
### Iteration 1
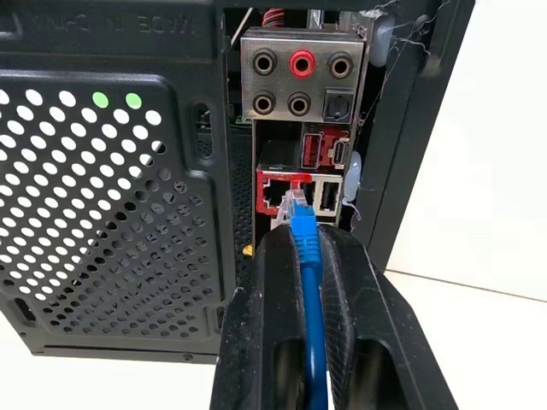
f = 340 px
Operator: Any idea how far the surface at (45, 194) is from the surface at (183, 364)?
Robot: 128 mm.

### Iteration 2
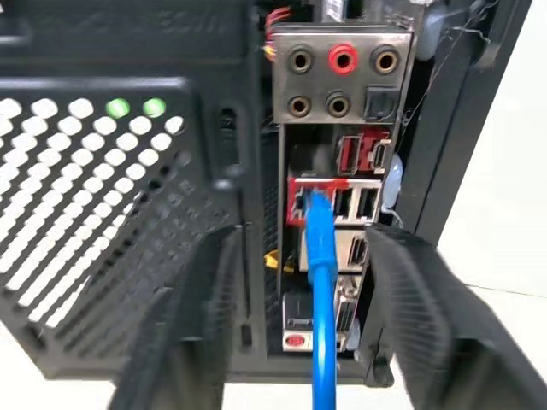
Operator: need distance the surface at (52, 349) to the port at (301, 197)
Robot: 152 mm.
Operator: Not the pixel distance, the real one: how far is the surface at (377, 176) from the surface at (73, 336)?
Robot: 161 mm.
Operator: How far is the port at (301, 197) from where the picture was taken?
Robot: 123 mm.
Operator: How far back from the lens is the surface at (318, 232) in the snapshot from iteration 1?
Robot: 94 mm.
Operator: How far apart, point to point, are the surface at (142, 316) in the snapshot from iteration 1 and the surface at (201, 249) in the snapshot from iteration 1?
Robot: 62 mm.
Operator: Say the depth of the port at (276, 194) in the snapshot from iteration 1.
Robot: 136 mm.
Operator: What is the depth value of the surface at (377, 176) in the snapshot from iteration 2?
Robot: 119 mm.
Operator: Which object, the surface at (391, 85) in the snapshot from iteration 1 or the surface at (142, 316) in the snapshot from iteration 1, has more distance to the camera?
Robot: The surface at (142, 316) in the snapshot from iteration 1.
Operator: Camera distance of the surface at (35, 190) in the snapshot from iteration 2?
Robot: 117 mm.
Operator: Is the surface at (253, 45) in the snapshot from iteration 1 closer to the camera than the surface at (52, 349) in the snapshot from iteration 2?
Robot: Yes.
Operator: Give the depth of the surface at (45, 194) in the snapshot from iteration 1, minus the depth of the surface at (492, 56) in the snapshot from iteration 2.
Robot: 40 mm.
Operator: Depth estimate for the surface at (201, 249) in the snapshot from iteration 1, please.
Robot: 151 mm.
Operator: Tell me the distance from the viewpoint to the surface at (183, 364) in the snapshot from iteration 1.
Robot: 203 mm.
